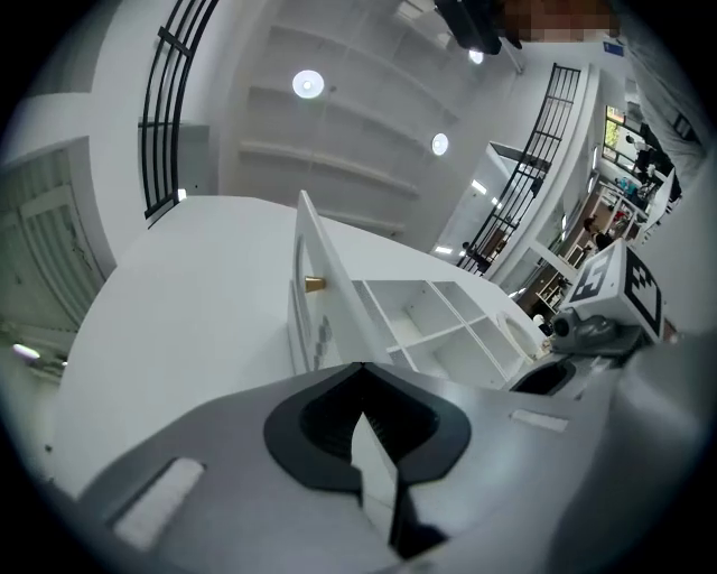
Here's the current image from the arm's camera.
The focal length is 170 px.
Using depth, how far is the point at column 222, row 324 from the point at column 409, row 283? Round it.
0.9 metres

Between the point at column 486, row 278 and the point at column 216, row 316, which is nearer the lens?
The point at column 216, row 316

The point at column 500, row 279: less than 2 metres from camera?
No

Tell me how far into the scene the point at column 260, row 176 sits, measured from the camera. Round it.
3.2 metres

What's the length of the vector from the point at column 332, row 166 to the point at column 486, row 278? Round it.
4.7 metres

Tell me which of the point at column 222, row 324 and the point at column 409, row 283 sits nearer to the lens.
The point at column 222, row 324

How far apart are the point at column 216, row 316 and the point at column 500, row 279 in real space, point to point? Round it.
4.8 metres

How far away does the point at column 332, row 166 sit from the point where this was shot? Round it.
3.6 metres

